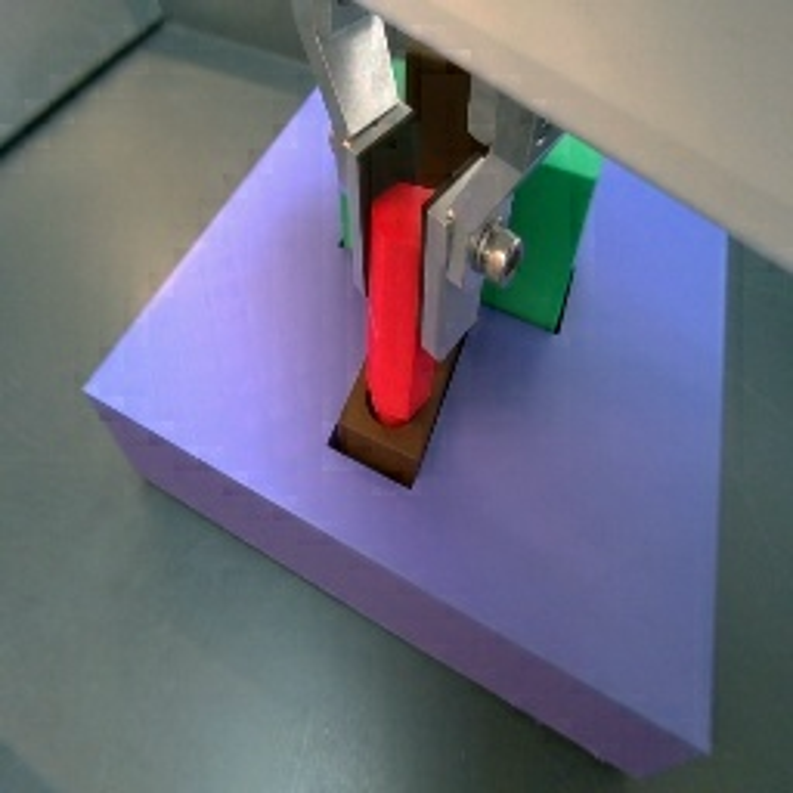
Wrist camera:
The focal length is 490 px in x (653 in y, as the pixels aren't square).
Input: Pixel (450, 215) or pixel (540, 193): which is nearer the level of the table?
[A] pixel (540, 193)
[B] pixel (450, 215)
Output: A
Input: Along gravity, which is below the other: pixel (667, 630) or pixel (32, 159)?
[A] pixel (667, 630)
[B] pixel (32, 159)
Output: B
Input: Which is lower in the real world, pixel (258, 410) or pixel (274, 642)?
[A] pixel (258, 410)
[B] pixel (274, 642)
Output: B
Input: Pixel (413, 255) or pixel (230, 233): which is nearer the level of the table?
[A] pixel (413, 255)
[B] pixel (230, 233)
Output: B
